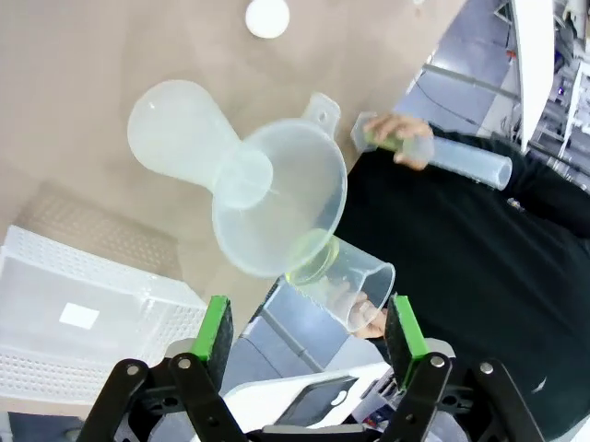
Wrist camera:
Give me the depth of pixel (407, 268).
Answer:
0.527 m
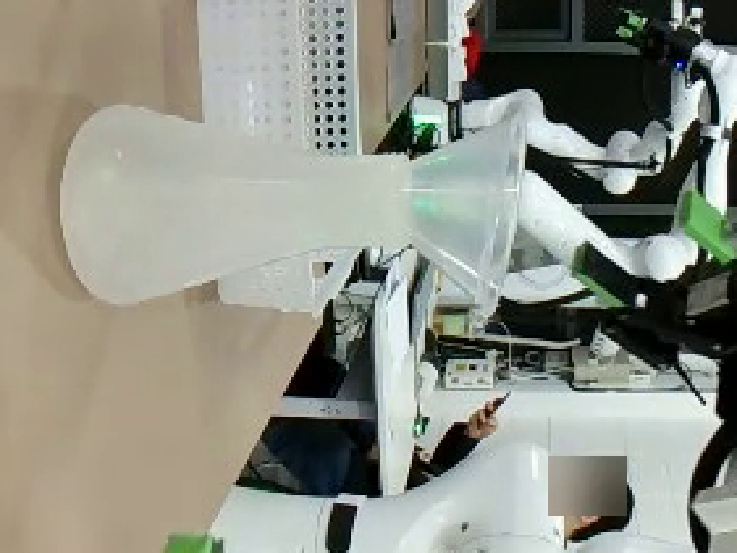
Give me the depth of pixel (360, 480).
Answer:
2.556 m
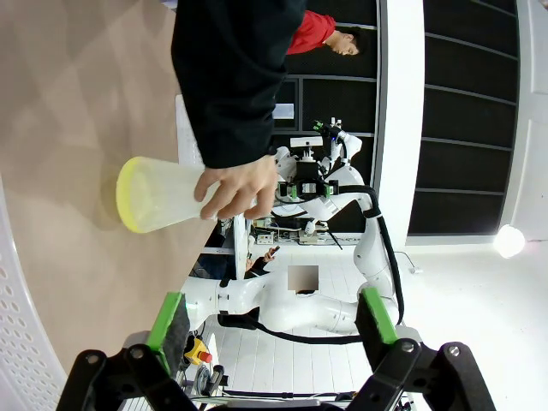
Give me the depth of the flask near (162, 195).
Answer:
0.364 m
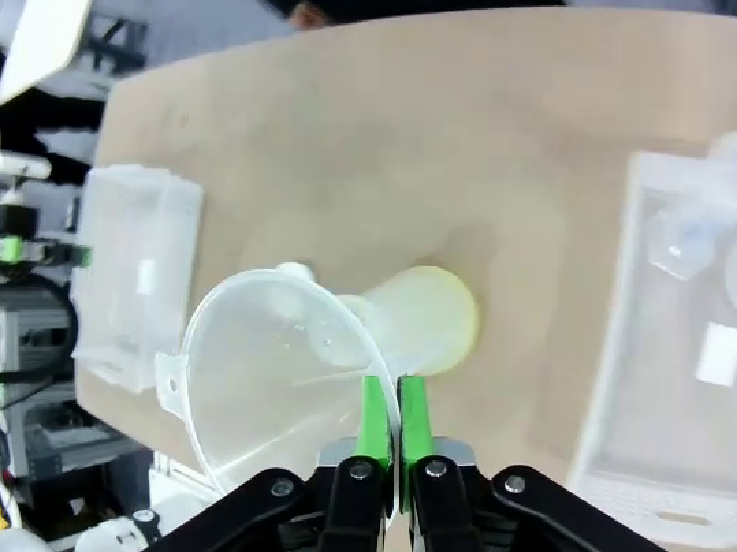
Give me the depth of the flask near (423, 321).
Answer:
0.387 m
